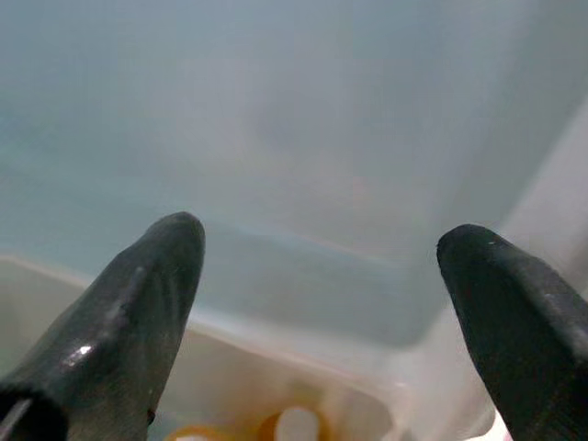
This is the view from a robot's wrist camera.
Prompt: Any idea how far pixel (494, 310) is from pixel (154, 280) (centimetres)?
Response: around 6.7 cm

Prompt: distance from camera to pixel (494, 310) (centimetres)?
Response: around 7.4 cm

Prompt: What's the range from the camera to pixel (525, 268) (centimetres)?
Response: around 7.0 cm

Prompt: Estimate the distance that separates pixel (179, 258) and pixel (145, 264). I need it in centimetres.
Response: around 1.2 cm

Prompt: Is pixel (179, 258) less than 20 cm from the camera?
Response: yes

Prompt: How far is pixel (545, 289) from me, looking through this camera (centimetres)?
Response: around 6.5 cm

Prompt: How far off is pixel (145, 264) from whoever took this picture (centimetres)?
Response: around 6.8 cm

